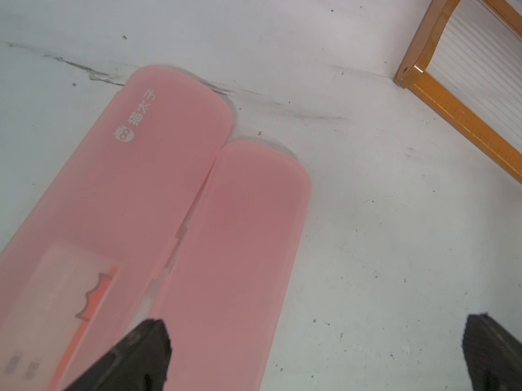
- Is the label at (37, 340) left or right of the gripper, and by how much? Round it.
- Left: 14cm.
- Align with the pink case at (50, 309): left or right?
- Left.
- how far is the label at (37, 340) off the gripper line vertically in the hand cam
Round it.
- Down: 7cm.
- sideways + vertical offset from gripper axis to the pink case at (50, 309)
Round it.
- Left: 14cm and down: 6cm.
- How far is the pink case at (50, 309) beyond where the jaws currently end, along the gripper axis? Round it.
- Approximately 5cm.
